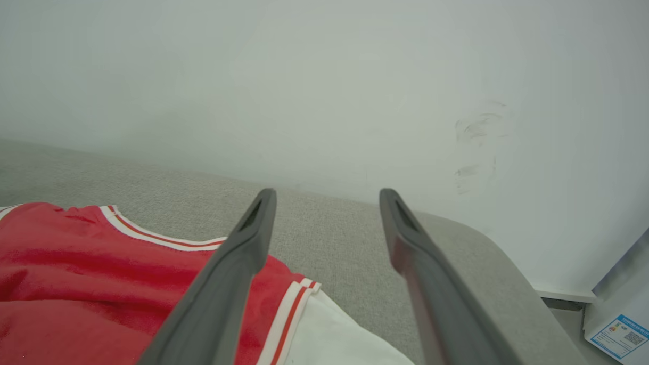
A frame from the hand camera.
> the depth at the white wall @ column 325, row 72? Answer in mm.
It's roughly 471 mm from the lens.
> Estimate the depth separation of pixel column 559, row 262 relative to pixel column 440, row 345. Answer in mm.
It's 596 mm farther away.
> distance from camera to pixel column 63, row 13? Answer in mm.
Roughly 440 mm.
